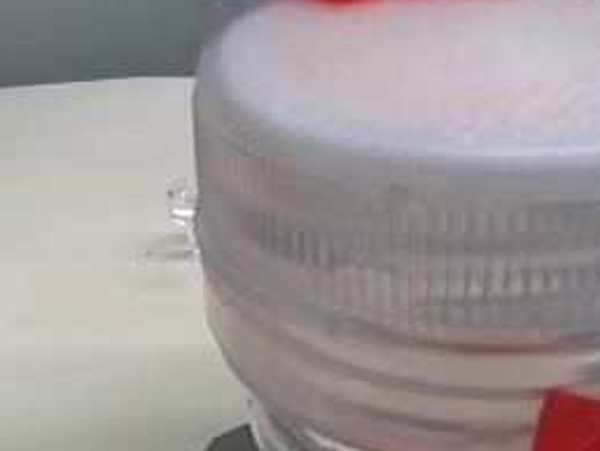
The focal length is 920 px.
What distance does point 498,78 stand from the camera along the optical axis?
0.06 m

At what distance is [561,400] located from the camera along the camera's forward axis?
5.5 centimetres

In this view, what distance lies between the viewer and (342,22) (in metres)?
0.07

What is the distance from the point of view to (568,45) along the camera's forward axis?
0.07 m

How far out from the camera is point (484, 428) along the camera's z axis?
56 millimetres

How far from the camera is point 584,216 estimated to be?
52 millimetres

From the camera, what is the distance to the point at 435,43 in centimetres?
6.6

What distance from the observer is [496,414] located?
0.182 feet

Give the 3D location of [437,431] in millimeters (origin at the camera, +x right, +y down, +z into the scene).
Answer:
(9, 13, 56)

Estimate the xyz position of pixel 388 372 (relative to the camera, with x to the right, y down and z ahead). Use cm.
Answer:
(0.6, 0.9, 5.6)

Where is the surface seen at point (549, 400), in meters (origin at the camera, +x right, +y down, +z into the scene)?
(0.016, 0.011, 0.055)

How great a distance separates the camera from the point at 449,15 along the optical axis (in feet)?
0.23
